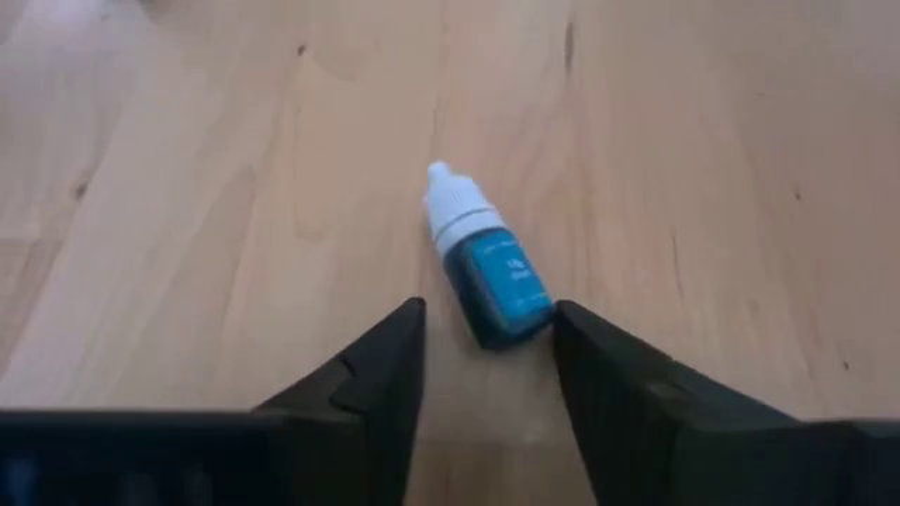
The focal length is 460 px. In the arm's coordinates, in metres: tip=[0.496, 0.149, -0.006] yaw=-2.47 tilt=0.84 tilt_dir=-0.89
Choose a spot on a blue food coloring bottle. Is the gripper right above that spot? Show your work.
Blue food coloring bottle: pixel (484, 274)
Spot straight below the gripper: (493, 331)
Gap right in the picture ~ -0.003 m
Gap up in the picture ~ 0.005 m
Picture right, in the arm's axes = (cos(yaw), sin(yaw)) = (cos(-2.47), sin(-2.47)) = (-0.783, -0.622)
Picture up, in the arm's axes = (-sin(yaw), cos(yaw)) = (0.622, -0.783)
Move = gap right * picture right + gap up * picture up = -0.003 * (-0.783, -0.622) + 0.005 * (0.622, -0.783) = (0.005, -0.002) m
New position = tip + move = (0.496, 0.149) + (0.005, -0.002) = (0.501, 0.147) m
Length of the move = sqrt(0.005**2 + (-0.002)**2) = 0.005 m
Lined up (within 0.02 m)? 0.005 < 0.02, so yes
